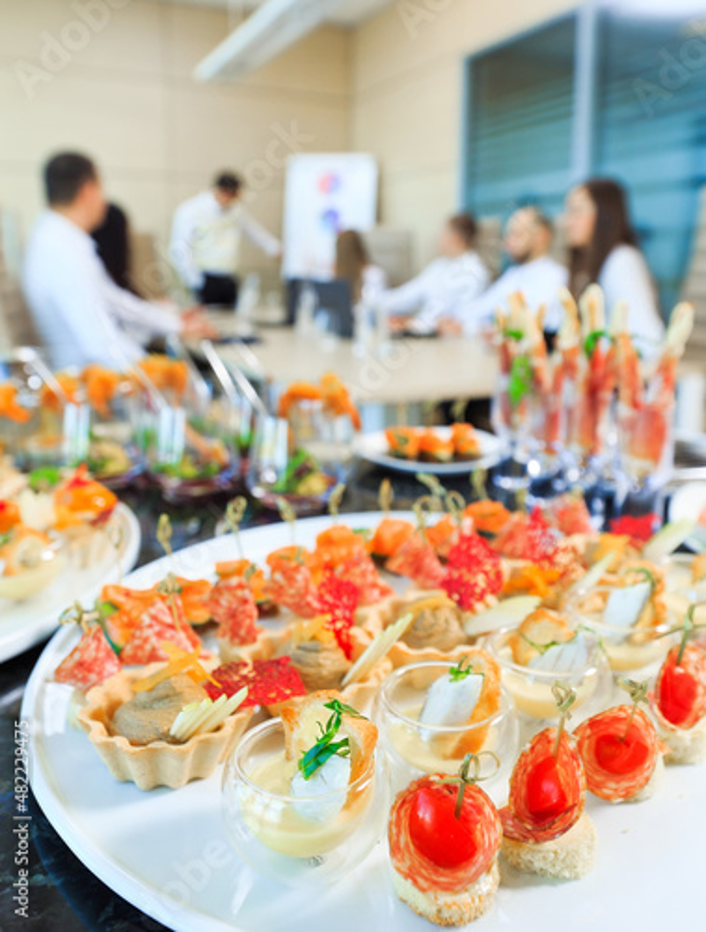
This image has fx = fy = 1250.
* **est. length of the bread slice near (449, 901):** 3 centimetres.
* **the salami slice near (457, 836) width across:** 4 centimetres.
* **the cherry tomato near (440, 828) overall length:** 3 centimetres.
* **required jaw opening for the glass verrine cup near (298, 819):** 6 centimetres.
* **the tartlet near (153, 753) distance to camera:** 53 centimetres.
